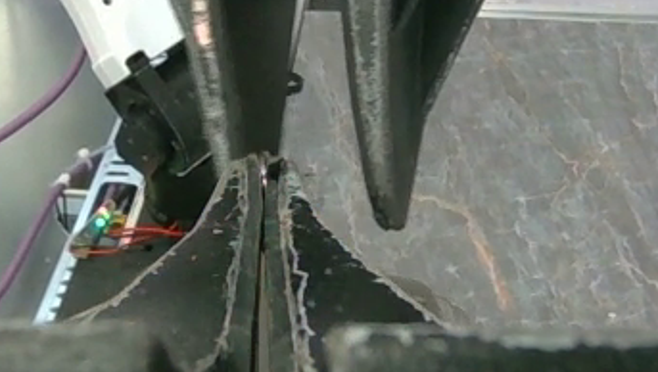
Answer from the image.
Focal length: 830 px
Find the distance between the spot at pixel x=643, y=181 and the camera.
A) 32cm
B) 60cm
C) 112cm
B)
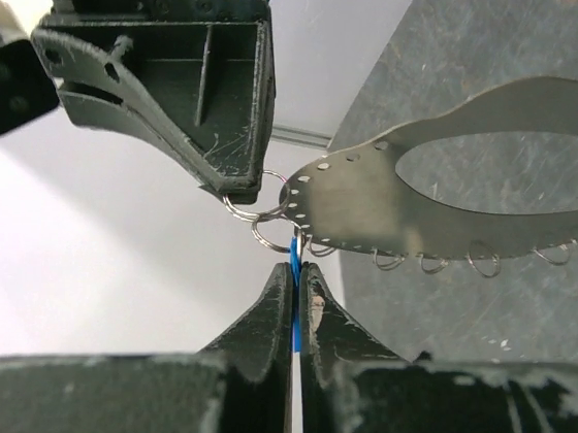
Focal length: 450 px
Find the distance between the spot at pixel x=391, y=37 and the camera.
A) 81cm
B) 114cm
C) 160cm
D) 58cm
A)
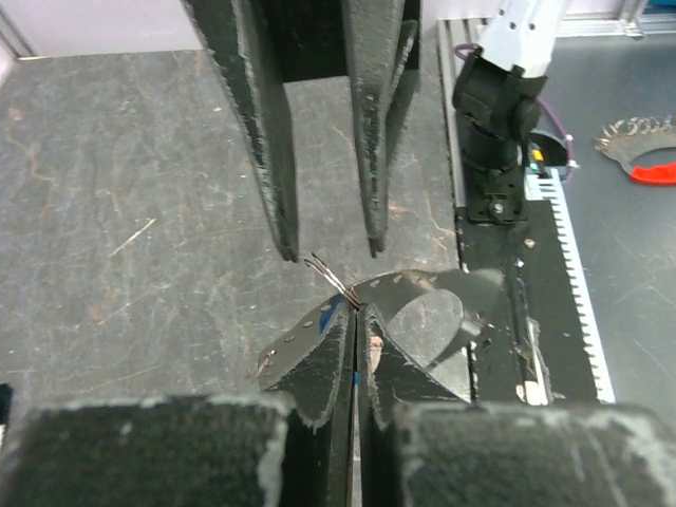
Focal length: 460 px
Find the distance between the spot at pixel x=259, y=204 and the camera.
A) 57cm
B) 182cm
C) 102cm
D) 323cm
A)
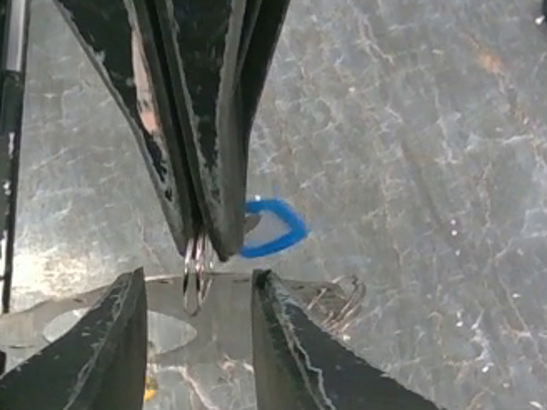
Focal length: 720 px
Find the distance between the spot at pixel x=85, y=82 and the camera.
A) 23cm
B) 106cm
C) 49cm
C)
